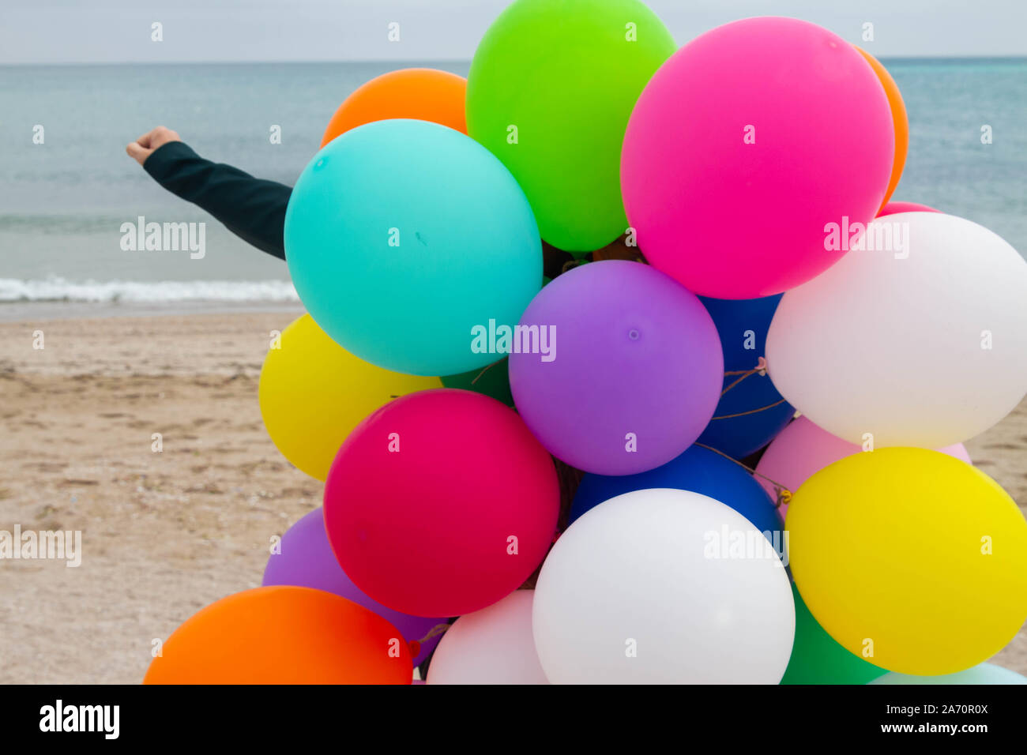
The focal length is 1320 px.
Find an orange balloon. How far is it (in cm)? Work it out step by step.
Position in the image: (283, 642)
Edges: (163, 646), (404, 642)
Size in the image = √((404 - 163)² + (646 - 642)²) = 241 px
Real size ≈ 24.9 cm
Distance from the camera = focal length × real size / size in the image = 1320 × 24.9 / 241 = 136.4 cm
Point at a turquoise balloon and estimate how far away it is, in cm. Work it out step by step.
Position in the image: (411, 246)
Edges: (315, 155), (500, 354)
Size in the image = √((500 - 315)² + (354 - 155)²) = 272 px
Real size ≈ 26.3 cm
Distance from the camera = focal length × real size / size in the image = 1320 × 26.3 / 272 = 127.6 cm
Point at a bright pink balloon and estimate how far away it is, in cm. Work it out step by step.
Position in the image: (754, 156)
Edges: (663, 272), (844, 41)
Size in the image = √((844 - 663)² + (272 - 41)²) = 293 px
Real size ≈ 27.2 cm
Distance from the camera = focal length × real size / size in the image = 1320 × 27.2 / 293 = 122.5 cm
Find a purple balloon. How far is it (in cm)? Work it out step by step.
Position in the image: (616, 366)
Edges: (615, 474), (620, 260)
Size in the image = √((620 - 615)² + (474 - 260)²) = 214 px
Real size ≈ 20.8 cm
Distance from the camera = focal length × real size / size in the image = 1320 × 20.8 / 214 = 128.3 cm
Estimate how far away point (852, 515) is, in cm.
128.3
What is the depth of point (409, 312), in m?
1.266
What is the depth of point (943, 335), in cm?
128.3
